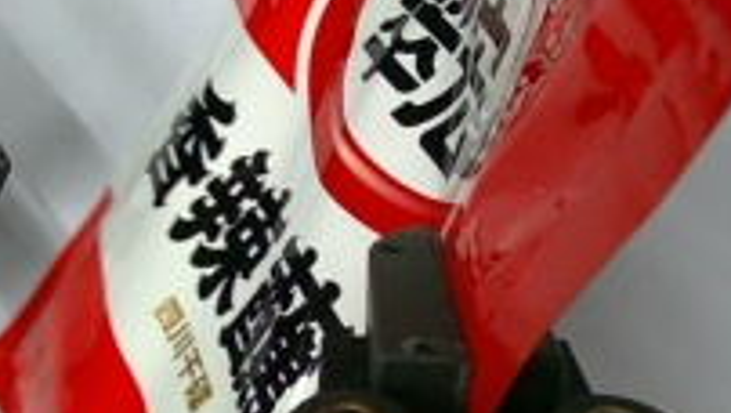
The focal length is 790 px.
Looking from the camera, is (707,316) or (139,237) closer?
(707,316)

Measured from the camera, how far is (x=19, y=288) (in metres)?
0.219

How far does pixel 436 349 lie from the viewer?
8.0 cm

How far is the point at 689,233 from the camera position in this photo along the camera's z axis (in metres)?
0.175

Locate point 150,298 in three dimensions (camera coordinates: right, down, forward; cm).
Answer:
(-5.2, 2.2, 18.8)

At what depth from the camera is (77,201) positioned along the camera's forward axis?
0.226 metres

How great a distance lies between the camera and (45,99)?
0.804 ft

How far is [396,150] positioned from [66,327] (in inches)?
4.40

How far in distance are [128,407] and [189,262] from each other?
1.44 inches

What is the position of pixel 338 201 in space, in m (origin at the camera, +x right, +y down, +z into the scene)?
(-0.005, -0.001, 0.150)

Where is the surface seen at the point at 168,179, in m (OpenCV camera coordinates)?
(-0.050, -0.007, 0.199)

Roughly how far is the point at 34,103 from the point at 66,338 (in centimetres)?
8.4

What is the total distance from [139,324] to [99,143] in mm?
69

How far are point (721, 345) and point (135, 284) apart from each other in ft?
0.443

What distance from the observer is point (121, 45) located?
0.245 m

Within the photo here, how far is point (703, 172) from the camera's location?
0.588 feet

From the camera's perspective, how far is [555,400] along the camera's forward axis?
7.9 centimetres

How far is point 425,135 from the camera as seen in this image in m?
0.137

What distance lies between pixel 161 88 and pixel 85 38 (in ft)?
0.126
